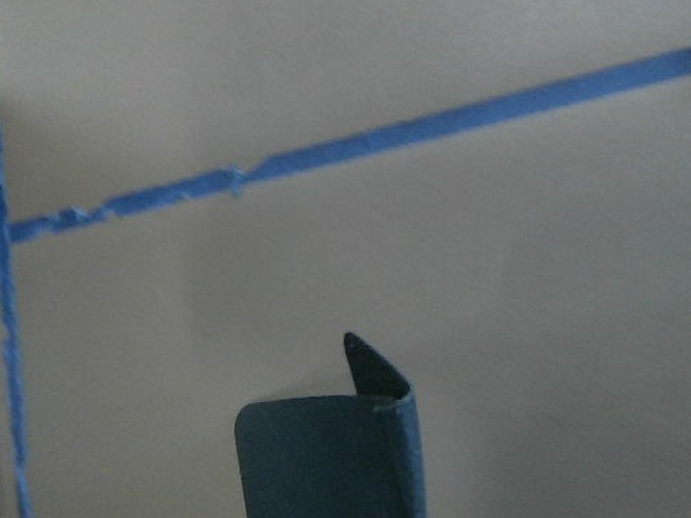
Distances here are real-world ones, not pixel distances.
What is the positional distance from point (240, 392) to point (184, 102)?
0.13 m

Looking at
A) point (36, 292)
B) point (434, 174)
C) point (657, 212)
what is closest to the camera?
point (657, 212)

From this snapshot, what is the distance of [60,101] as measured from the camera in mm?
293

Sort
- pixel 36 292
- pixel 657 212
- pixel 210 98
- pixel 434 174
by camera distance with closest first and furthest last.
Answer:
1. pixel 657 212
2. pixel 434 174
3. pixel 210 98
4. pixel 36 292

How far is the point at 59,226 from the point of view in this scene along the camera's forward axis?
28.9cm

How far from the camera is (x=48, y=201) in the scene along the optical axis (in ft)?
0.96

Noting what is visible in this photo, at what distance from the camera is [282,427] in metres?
0.24

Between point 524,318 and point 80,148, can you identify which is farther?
point 80,148

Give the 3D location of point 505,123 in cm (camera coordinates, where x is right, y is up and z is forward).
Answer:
(6.0, 5.1, 23.1)

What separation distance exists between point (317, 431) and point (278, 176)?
4.01 inches

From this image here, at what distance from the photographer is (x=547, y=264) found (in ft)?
0.73

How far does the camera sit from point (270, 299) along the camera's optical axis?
0.26 m

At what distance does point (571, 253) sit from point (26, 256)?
0.24m

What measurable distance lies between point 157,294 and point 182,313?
0.050 ft

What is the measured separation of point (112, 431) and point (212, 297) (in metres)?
0.07

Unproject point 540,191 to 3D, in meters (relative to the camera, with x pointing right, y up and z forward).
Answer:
(0.071, 0.025, 0.226)

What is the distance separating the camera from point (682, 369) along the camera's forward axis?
0.685 feet

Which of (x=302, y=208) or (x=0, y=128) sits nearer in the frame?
(x=302, y=208)

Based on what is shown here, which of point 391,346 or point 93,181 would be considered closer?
point 391,346

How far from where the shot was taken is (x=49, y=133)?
294 mm

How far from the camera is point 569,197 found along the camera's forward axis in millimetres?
222

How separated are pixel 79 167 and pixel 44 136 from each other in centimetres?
2.6

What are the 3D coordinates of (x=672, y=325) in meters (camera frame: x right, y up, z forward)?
(0.110, -0.023, 0.210)
